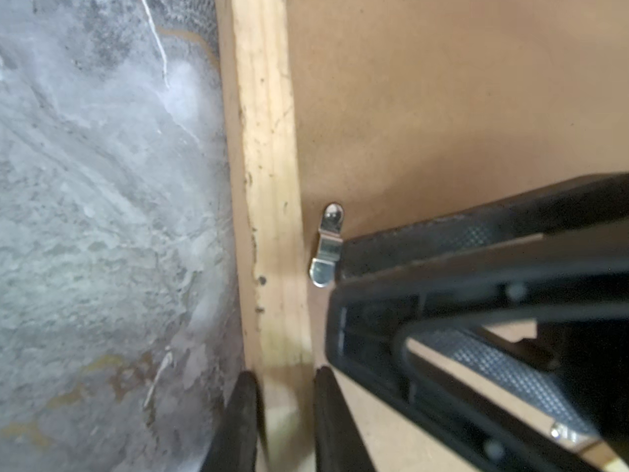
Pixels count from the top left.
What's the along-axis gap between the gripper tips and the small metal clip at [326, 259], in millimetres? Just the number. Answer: 23
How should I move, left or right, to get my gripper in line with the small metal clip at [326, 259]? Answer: right
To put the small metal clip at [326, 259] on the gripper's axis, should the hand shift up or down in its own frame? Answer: up
